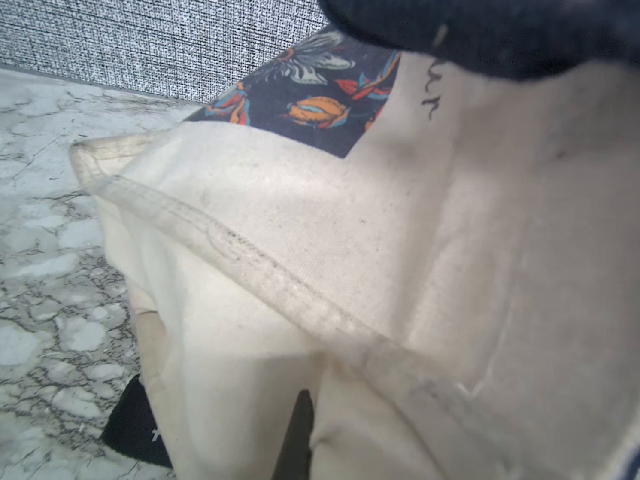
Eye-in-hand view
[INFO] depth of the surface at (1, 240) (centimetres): 22.7
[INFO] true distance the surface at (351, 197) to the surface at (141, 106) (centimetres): 41.0
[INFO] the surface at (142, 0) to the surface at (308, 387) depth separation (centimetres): 27.3
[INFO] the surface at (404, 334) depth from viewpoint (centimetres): 7.5
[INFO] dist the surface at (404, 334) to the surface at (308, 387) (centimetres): 3.3
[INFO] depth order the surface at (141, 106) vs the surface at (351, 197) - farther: surface at (141, 106)
